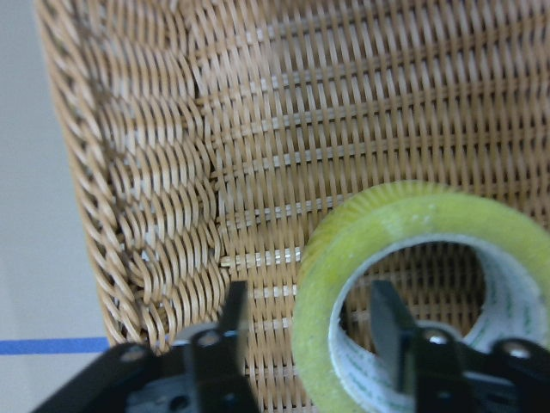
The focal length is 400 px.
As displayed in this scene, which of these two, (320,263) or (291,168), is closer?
(320,263)

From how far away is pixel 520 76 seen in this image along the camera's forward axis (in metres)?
0.19

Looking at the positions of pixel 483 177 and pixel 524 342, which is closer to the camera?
pixel 524 342

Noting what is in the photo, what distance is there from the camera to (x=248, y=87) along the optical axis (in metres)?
0.20

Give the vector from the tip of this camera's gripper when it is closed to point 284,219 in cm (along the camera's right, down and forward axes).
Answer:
(-1.0, -3.1, 5.0)

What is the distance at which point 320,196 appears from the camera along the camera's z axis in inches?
8.23

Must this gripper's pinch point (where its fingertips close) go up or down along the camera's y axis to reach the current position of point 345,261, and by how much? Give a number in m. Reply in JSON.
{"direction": "up", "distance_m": 0.018}

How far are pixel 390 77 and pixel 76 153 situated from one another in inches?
5.66

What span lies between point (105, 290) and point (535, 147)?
0.21m

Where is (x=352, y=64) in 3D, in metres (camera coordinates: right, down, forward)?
(0.034, -0.068, 0.194)

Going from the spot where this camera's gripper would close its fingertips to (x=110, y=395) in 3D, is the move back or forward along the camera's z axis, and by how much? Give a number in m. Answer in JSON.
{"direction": "back", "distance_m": 0.070}

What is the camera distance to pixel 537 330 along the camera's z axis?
15.5 centimetres

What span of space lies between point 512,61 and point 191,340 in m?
0.19

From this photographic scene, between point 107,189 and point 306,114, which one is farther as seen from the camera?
point 306,114

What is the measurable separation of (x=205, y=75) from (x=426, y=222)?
128 millimetres

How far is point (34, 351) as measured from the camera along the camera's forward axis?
253 millimetres

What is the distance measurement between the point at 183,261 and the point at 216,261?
0.02m

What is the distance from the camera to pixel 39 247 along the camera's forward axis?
0.24m

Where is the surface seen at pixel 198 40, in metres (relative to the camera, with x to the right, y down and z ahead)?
(-0.041, -0.081, 0.198)

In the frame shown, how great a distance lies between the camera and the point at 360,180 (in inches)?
8.07

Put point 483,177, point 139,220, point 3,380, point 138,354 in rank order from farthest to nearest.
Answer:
1. point 3,380
2. point 483,177
3. point 139,220
4. point 138,354

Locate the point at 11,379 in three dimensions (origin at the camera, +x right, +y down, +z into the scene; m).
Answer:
(-0.175, 0.113, 0.259)

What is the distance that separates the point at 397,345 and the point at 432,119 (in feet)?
0.39

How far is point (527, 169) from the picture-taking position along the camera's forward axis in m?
0.20

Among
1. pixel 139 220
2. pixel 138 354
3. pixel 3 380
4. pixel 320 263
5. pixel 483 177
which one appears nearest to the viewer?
pixel 138 354

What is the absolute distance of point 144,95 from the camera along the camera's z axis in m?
0.18

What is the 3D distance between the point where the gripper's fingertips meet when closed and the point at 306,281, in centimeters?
1.2
